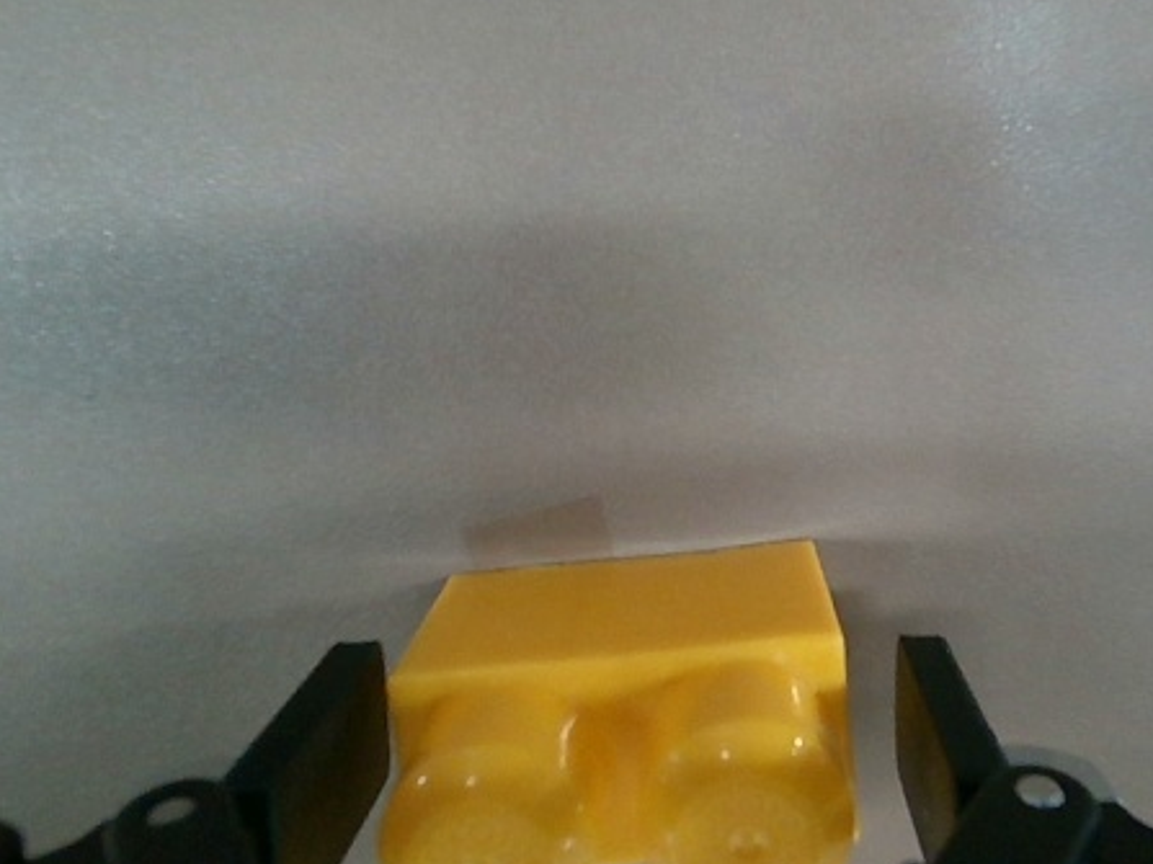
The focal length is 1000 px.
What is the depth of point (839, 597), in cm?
17.2
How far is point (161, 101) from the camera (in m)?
0.160
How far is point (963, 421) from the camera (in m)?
0.170
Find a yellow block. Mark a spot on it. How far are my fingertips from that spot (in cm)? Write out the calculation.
Where the fingertips would meet: at (644, 670), depth ~ 16.4 cm
Yellow block: at (604, 713), depth ~ 13.5 cm
Forward = object depth - fingertip depth = 13.5 - 16.4 = -2.9 cm
Right of the fingertips ~ -0.3 cm
Down from the fingertips ~ -0.5 cm
Distance = sqrt(forward**2 + right**2 + down**2) = sqrt((-2.9)**2 + (-0.3)**2 + (-0.5)**2) = 3.0 cm
